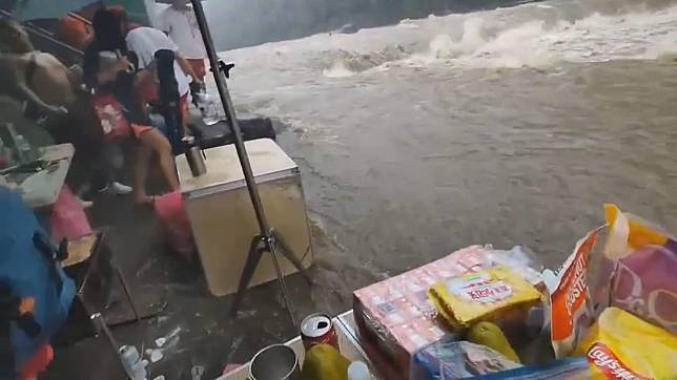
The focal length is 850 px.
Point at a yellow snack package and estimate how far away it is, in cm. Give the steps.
Location: (481, 296)
Opposite edges: (433, 302), (534, 288)
Apparent span = sqrt((534 - 433)**2 + (302 - 288)**2) = 102 px
True span ~ 22.2 cm
Distance from the camera = focal length * true span / apparent span = 850 * 22.2 / 102 = 185.0 cm
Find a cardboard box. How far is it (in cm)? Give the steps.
Location: (407, 311)
Opposite edges: (367, 353), (472, 246)
Apparent span = sqrt((472 - 367)**2 + (353 - 246)**2) = 150 px
True span ~ 34.2 cm
Distance from the camera = focal length * true span / apparent span = 850 * 34.2 / 150 = 193.8 cm
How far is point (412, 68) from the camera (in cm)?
388.9
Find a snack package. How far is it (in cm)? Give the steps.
Location: (571, 297)
Opposite edges: (559, 357), (588, 233)
Apparent span = sqrt((588 - 559)**2 + (357 - 233)**2) = 127 px
True span ~ 25.6 cm
Distance from the camera = focal length * true span / apparent span = 850 * 25.6 / 127 = 171.3 cm
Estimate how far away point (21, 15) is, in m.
2.75
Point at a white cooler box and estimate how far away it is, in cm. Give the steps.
Location: (238, 214)
Opposite edges: (233, 292), (248, 141)
Apparent span = sqrt((248 - 233)**2 + (292 - 141)**2) = 152 px
True span ~ 51.4 cm
Distance from the camera = focal length * true span / apparent span = 850 * 51.4 / 152 = 287.4 cm
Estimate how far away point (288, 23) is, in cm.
346.6
